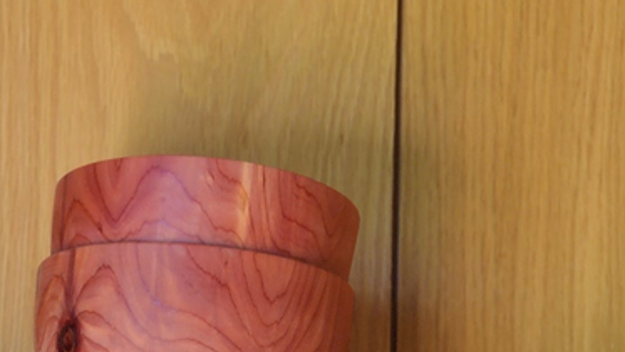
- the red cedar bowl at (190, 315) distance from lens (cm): 82.0
